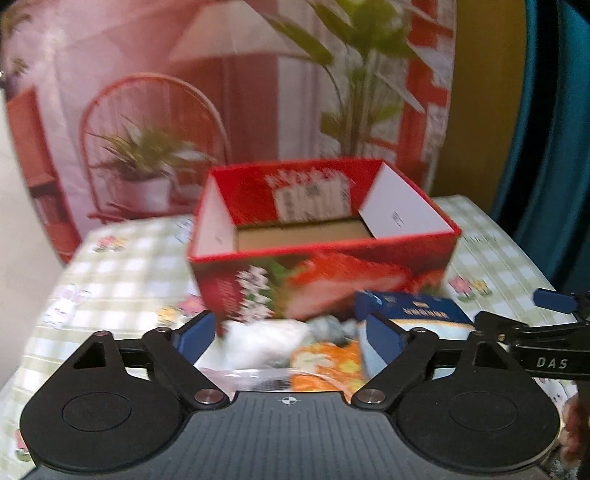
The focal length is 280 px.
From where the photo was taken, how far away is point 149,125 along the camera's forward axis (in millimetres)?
501

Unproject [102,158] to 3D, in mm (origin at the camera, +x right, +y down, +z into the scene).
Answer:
(-472, -213, 546)

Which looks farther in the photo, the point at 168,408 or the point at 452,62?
the point at 452,62

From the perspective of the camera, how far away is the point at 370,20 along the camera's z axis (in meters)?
0.39

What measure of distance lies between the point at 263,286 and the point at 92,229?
71.2cm

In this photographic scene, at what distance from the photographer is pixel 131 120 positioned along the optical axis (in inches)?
19.31

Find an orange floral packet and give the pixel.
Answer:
[324, 365]

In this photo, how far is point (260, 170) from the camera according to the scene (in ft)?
1.41

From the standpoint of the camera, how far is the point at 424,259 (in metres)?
0.29

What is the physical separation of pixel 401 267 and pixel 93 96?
709 mm

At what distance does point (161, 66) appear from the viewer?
0.42 m

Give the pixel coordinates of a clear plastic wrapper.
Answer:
(254,377)

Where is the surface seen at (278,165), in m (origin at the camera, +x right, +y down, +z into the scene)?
(-0.019, -0.126, 0.428)

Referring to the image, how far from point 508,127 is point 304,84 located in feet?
1.78

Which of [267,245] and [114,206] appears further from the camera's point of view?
[114,206]

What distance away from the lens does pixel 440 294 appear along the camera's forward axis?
0.35 meters

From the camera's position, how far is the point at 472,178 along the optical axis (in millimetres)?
607

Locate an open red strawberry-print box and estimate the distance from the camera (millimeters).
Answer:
[324, 284], 287 millimeters

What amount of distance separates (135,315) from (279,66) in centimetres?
50.5

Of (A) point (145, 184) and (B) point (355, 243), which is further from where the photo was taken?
(A) point (145, 184)

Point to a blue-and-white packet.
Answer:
(417,314)
